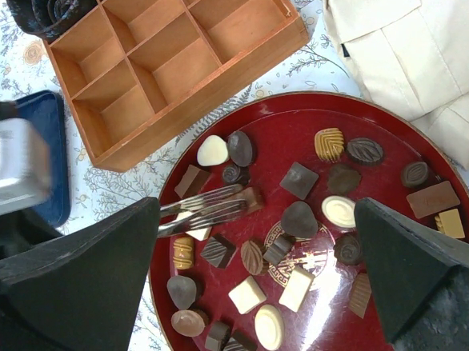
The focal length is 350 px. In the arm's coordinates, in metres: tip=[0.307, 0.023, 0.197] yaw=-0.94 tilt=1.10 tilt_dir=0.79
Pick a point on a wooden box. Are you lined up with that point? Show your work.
Wooden box: pixel (194, 27)
Going straight down, the gripper lands at: (317, 219)
Error right in the image ~ -0.114 m
Error up in the image ~ 0.197 m
Image right, in the arm's axes = (cos(yaw), sin(yaw)) = (cos(-0.94), sin(-0.94)) = (0.590, -0.808)
Image up, in the arm's axes = (-sin(yaw), cos(yaw)) = (0.808, 0.590)
Move = error right * image right + error up * image up = -0.114 * (0.590, -0.808) + 0.197 * (0.808, 0.590) = (0.092, 0.208) m
Goal = tip + move = (0.307, 0.023) + (0.092, 0.208) = (0.399, 0.231) m
Length of the move = sqrt(0.092**2 + 0.208**2) = 0.227 m
Lined up (within 0.02 m)? 0.227 >= 0.02, so no
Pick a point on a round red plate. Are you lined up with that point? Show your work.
Round red plate: pixel (282, 119)
Going straight down, the gripper lands at: (317, 219)
Error right in the image ~ -0.033 m
Error up in the image ~ 0.101 m
Image right, in the arm's axes = (cos(yaw), sin(yaw)) = (cos(-0.94), sin(-0.94)) = (0.590, -0.808)
Image up, in the arm's axes = (-sin(yaw), cos(yaw)) = (0.808, 0.590)
Move = error right * image right + error up * image up = -0.033 * (0.590, -0.808) + 0.101 * (0.808, 0.590) = (0.062, 0.086) m
Goal = tip + move = (0.307, 0.023) + (0.062, 0.086) = (0.369, 0.109) m
Length of the move = sqrt(0.062**2 + 0.086**2) = 0.106 m
Lined up (within 0.02 m)? 0.106 >= 0.02, so no
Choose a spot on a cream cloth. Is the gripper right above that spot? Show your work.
Cream cloth: pixel (466, 39)
Going straight down, the gripper lands at: (317, 219)
Error right in the image ~ 0.130 m
Error up in the image ~ 0.140 m
Image right, in the arm's axes = (cos(yaw), sin(yaw)) = (cos(-0.94), sin(-0.94)) = (0.590, -0.808)
Image up, in the arm's axes = (-sin(yaw), cos(yaw)) = (0.808, 0.590)
Move = error right * image right + error up * image up = 0.130 * (0.590, -0.808) + 0.140 * (0.808, 0.590) = (0.190, -0.022) m
Goal = tip + move = (0.307, 0.023) + (0.190, -0.022) = (0.497, 0.001) m
Length of the move = sqrt(0.190**2 + (-0.022)**2) = 0.191 m
Lined up (within 0.02 m)? 0.191 >= 0.02, so no
